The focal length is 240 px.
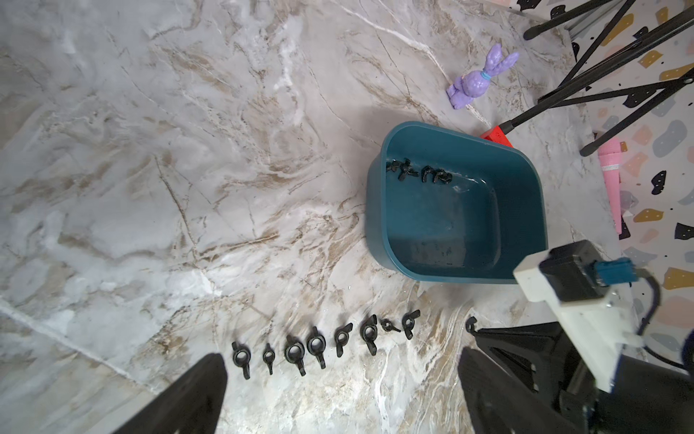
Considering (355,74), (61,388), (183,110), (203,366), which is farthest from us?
(355,74)

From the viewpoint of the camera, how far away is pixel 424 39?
386 mm

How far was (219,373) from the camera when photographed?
0.09 meters

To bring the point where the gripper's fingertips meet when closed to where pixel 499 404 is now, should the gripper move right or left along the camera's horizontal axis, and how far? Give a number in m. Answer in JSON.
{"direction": "right", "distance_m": 0.046}

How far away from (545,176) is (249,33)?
513 millimetres

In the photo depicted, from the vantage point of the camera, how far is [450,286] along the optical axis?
33.2 cm

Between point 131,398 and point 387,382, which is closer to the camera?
point 131,398

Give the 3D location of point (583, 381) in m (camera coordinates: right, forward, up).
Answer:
(0.176, 0.177, -0.106)

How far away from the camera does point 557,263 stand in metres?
0.17

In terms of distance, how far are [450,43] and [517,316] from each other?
41.9 cm

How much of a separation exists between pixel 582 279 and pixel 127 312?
1.169 ft

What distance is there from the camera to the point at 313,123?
301 mm

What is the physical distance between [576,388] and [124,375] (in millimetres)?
357

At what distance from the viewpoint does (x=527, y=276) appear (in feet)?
0.62

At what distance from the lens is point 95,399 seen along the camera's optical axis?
19.9 cm

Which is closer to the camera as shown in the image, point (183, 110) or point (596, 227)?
point (183, 110)

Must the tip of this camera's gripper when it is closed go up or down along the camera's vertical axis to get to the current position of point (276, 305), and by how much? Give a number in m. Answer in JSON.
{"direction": "down", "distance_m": 0.027}

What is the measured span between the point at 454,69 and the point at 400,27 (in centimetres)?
10.8

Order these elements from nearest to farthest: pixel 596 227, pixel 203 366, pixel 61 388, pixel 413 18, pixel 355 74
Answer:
pixel 203 366 < pixel 61 388 < pixel 355 74 < pixel 413 18 < pixel 596 227

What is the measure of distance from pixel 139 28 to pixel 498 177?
46.3 centimetres

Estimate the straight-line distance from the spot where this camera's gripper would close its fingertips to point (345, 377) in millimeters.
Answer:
202

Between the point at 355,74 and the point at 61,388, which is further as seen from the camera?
the point at 355,74

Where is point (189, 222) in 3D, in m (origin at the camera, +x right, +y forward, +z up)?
(-0.151, 0.240, 0.003)

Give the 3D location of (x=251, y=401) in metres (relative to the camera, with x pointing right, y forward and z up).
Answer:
(-0.088, 0.235, -0.158)

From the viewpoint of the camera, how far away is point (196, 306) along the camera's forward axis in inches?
9.13

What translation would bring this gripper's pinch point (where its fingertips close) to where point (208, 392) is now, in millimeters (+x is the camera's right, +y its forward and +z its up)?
(-46, -12, -3)

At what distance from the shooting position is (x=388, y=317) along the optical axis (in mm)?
295
